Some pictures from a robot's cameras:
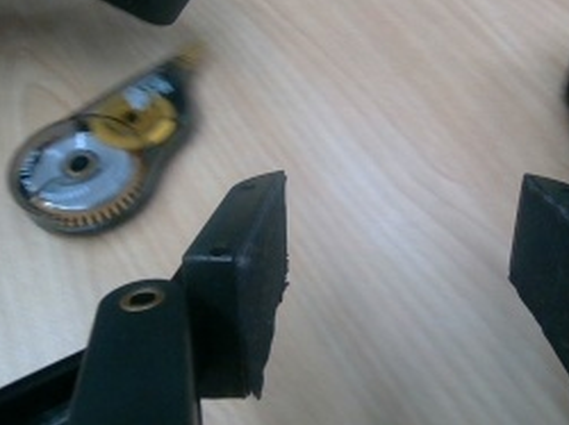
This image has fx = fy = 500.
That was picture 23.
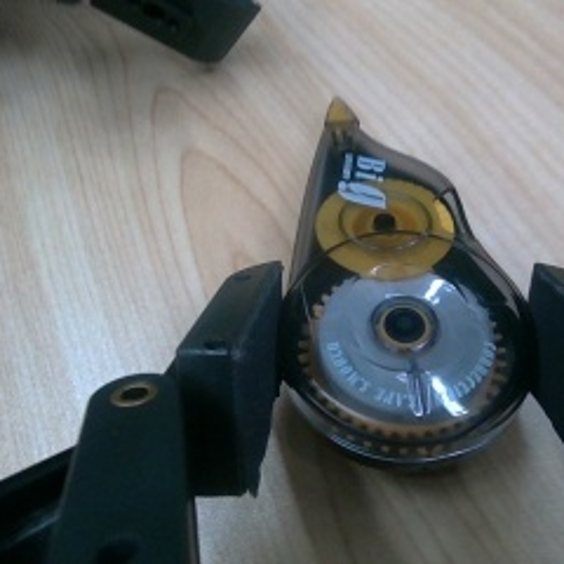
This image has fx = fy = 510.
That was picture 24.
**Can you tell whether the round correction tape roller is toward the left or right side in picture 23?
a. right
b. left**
b

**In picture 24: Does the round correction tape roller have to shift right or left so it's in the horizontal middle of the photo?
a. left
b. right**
a

